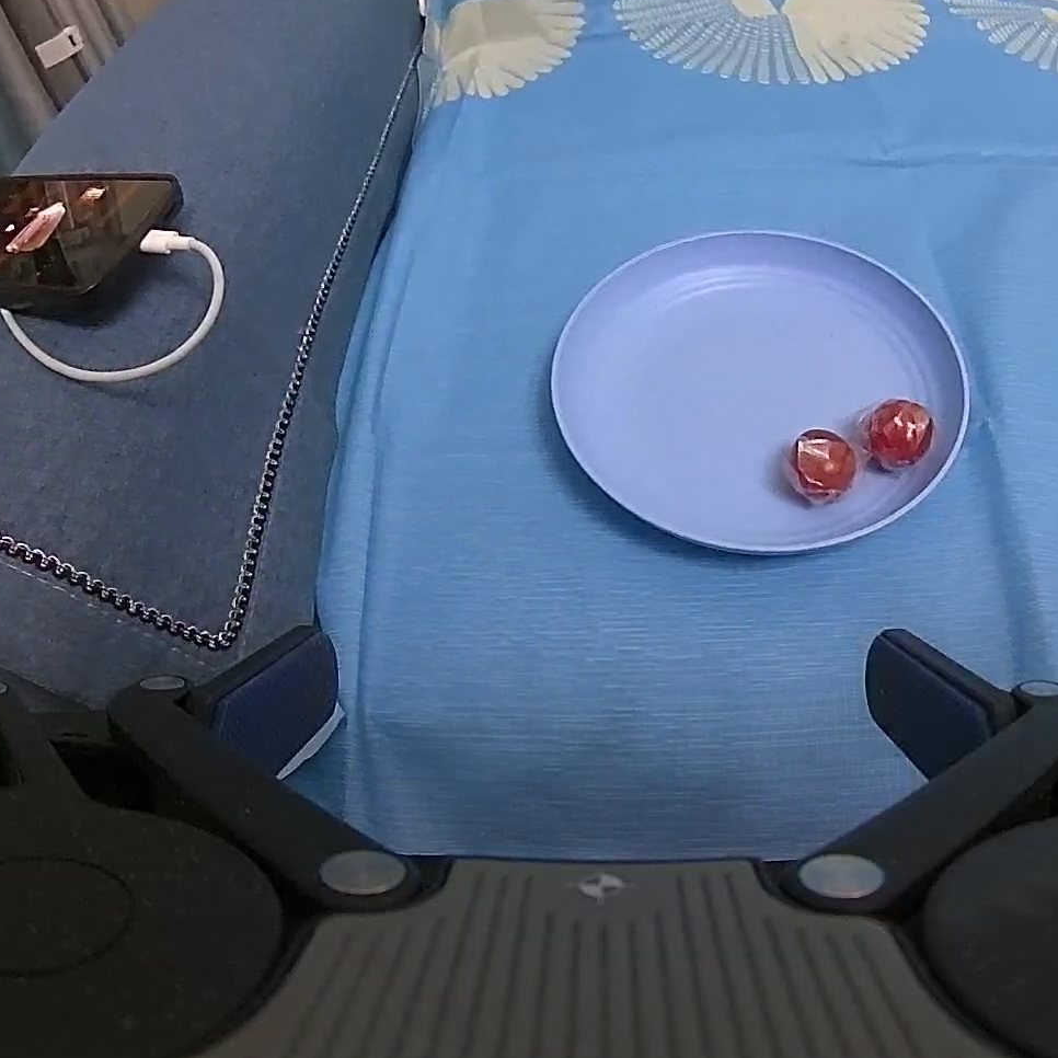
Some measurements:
Q1. which direction in depth does the plate located at [719, 346] travel to get to the dark blue padded armrest located at [80, 539]: farther from the camera or closer to it?
A1. Closer

Q2. The plate located at [719, 346] stays put while the phone located at [7, 242] is moved to it. Is that move closer to the camera or farther from the camera?
A2. Farther

Q3. Depth relative to the camera, the dark blue padded armrest located at [80, 539] vs the red fruit located at [895, 430]: closer or farther?
A3. Closer

